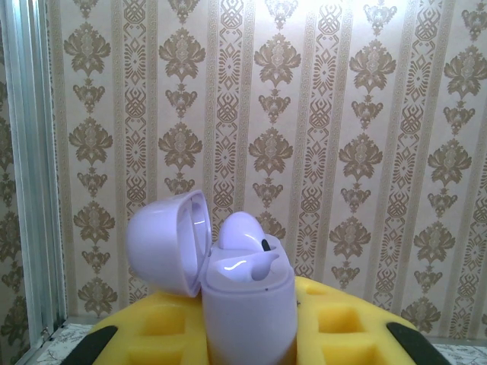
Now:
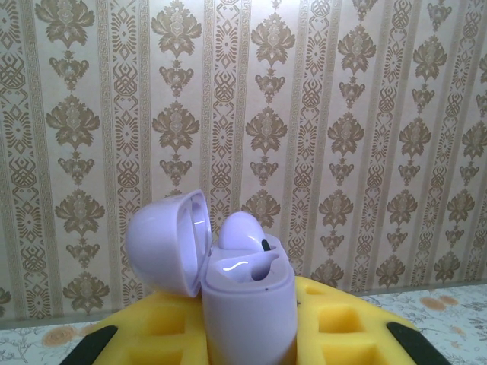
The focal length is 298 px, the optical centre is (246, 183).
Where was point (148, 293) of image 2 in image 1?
hidden
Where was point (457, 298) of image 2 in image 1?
out of view
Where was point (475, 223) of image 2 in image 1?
out of view
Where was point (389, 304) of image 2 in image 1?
out of view
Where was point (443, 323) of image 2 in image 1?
out of view
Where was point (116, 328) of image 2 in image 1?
on the gripper
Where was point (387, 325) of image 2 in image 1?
on the gripper
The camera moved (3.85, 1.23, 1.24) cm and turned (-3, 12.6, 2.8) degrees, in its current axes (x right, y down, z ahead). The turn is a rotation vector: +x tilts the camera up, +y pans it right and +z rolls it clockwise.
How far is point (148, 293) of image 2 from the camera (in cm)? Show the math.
In image 1: hidden, so can't triangulate
Estimated depth ≈ 50.2 cm
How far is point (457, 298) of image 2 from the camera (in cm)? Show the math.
In image 1: out of view, so can't triangulate
Estimated depth ≈ 55.7 cm
